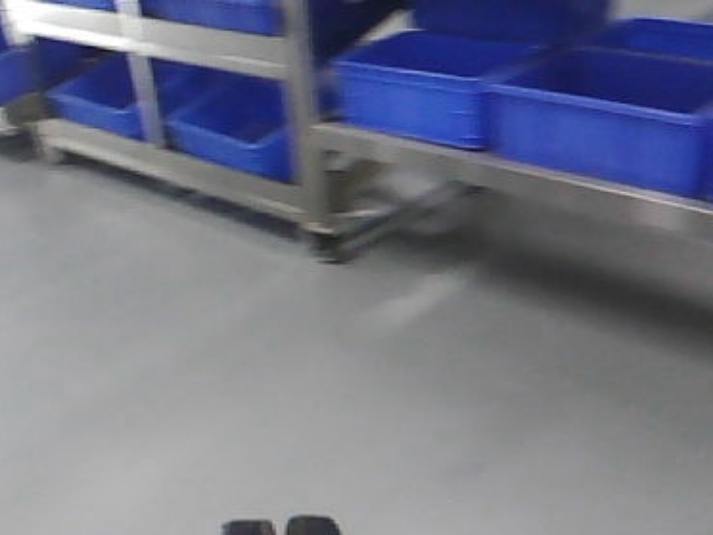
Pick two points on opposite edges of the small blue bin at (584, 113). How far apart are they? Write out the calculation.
Real span ≈ 44.3 cm
Edge pixels: (493, 101), (711, 131)
Span in the image = √((711 − 493)² + (131 − 101)²) = 220 px
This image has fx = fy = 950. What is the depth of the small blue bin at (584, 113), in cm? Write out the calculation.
Depth = focal length × real span ÷ span in the image = 950 × 44.3 ÷ 220 = 191.3 cm
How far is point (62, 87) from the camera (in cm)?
321.4
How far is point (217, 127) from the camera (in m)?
2.860
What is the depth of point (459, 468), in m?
1.739
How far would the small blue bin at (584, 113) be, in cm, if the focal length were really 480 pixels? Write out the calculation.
Depth = focal length × real span ÷ span in the image = 480 × 44.3 ÷ 220 = 96.7 cm
